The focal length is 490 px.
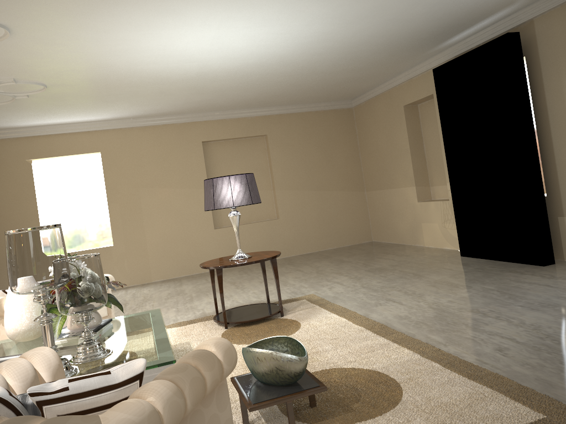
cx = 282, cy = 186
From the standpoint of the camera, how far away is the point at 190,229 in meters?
7.23

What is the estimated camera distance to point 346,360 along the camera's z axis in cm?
272

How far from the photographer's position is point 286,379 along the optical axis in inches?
81.0

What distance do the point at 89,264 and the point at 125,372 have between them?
4.12ft

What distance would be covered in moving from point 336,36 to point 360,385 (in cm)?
321

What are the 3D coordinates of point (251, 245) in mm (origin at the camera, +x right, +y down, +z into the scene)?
(-486, 912, 7484)

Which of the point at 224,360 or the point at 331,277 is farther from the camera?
the point at 331,277

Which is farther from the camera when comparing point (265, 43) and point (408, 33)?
point (408, 33)

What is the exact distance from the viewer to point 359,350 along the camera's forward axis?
2.86m

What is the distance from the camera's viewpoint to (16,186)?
21.6 ft

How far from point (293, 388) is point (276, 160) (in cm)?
577

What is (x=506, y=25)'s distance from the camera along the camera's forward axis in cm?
473

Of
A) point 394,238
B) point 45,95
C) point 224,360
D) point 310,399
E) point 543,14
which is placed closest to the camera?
point 224,360

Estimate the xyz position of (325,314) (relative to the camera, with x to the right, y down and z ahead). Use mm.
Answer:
(329, 995, 3765)

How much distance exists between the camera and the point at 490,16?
4630mm

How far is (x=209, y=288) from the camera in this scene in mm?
5802

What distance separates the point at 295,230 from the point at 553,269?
160 inches

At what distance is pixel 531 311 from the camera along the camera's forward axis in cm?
316

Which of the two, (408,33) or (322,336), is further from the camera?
(408,33)

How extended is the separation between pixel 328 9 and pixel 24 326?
3.08 metres

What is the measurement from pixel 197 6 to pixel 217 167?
426 cm

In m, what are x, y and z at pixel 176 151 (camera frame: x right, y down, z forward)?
(-1.58, -0.51, 7.23)

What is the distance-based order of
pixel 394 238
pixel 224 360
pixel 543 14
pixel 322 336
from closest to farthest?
pixel 224 360 → pixel 322 336 → pixel 543 14 → pixel 394 238
